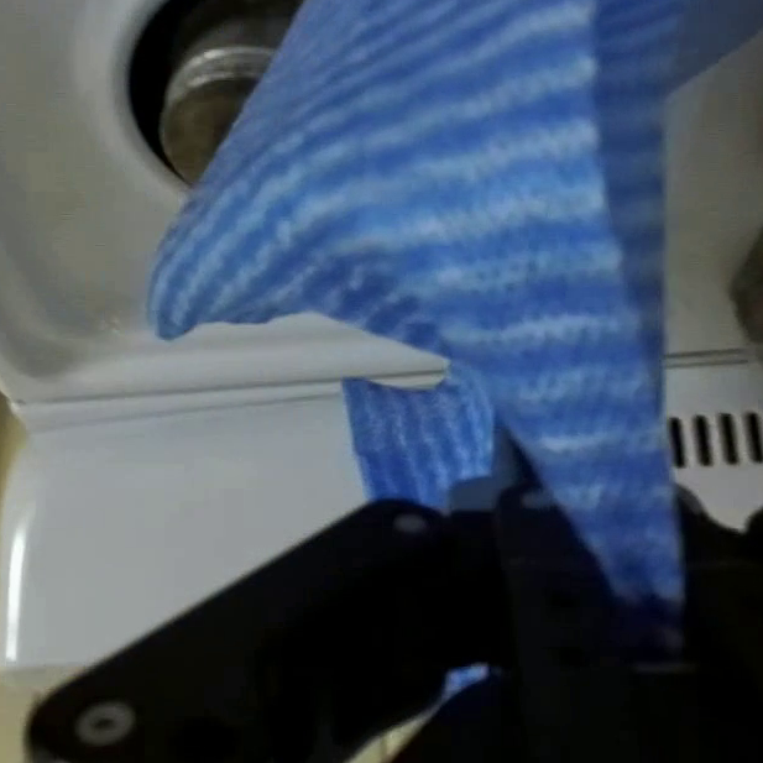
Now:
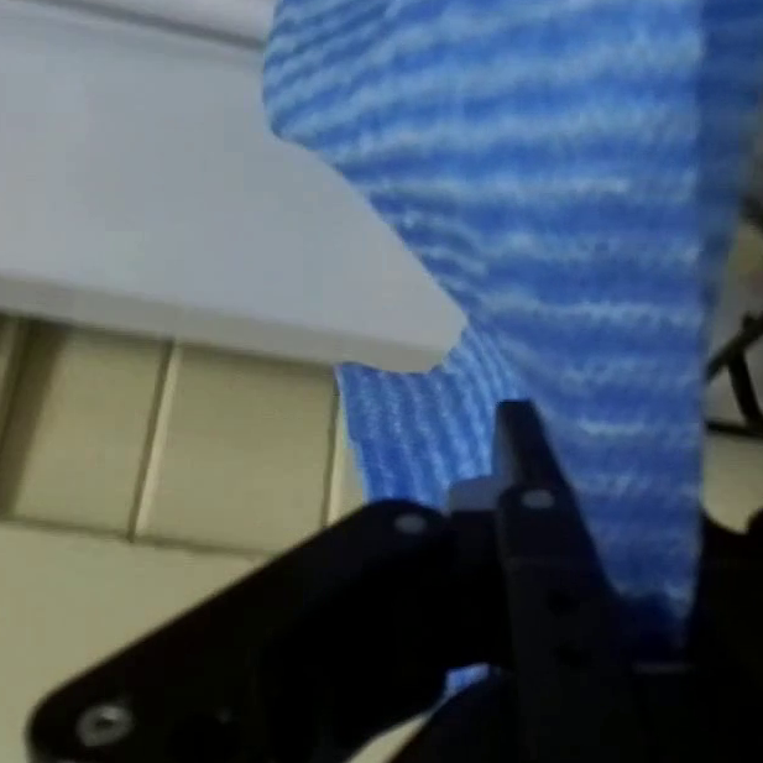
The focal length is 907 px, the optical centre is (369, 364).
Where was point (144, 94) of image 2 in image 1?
[318, 452]
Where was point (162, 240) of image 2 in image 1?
hidden
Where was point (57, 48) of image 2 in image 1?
[235, 433]
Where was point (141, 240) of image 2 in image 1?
hidden
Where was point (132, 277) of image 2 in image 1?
hidden
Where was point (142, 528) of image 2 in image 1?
out of view
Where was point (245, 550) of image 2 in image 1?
out of view
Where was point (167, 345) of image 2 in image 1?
hidden
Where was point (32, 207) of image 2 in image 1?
hidden
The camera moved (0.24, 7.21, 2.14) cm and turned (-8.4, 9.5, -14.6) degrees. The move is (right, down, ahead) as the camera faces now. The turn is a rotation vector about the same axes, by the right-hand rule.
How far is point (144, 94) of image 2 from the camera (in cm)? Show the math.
Same point in image 1: (318, 452)
Lens distortion: small
Corrected for the turn = (318, 452) rotated by (8.4, -9.5, 14.6) degrees = (162, 285)
Disparity in y = 285 - 94 = 191 px
Pixels from centre = 285 - 364 = -79 px
Depth = (focal length * move down - pixels from centre * move ahead) / disparity = (907 * 7.21 - (-79) * 2.14) / 191 = (6539.47 - (-169.06)) / 191 = 6708.53 / 191 = 35.1 cm
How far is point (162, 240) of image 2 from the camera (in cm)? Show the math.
Same point in image 1: hidden, so can't triangulate
Estimated depth: about 34.5 cm
